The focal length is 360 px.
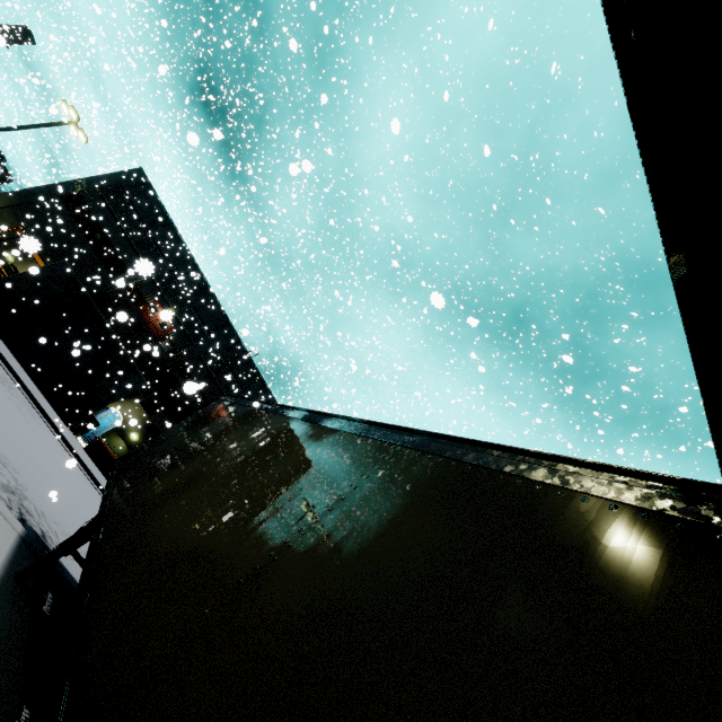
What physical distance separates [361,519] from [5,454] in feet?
36.5

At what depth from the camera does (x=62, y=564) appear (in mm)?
7688

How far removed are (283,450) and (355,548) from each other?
6.94 feet

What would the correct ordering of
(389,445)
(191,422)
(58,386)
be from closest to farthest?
(389,445), (191,422), (58,386)

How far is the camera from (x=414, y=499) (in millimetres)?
2295

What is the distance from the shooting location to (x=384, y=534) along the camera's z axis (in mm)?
2133

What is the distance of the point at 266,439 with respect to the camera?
470cm

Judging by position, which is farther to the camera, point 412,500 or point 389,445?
point 389,445

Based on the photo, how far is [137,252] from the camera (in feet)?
104

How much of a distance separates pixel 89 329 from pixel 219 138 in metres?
23.0

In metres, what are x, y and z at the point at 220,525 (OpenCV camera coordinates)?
(-1.22, 1.43, 3.15)

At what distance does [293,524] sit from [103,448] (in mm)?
25797

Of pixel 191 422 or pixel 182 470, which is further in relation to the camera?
pixel 191 422

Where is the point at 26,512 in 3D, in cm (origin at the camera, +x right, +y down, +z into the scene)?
(-715, 324, 771)

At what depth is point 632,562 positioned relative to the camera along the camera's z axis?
4.54 feet

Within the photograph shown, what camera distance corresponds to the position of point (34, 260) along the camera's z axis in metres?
27.7

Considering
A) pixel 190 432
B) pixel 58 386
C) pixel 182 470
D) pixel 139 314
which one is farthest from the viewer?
pixel 139 314

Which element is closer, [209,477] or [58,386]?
[209,477]

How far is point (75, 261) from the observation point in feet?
95.8

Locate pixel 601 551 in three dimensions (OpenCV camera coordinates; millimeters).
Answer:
(984, 776, 1475)

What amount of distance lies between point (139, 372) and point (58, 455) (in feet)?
31.6

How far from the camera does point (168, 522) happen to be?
369 cm

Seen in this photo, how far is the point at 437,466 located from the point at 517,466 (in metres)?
0.55
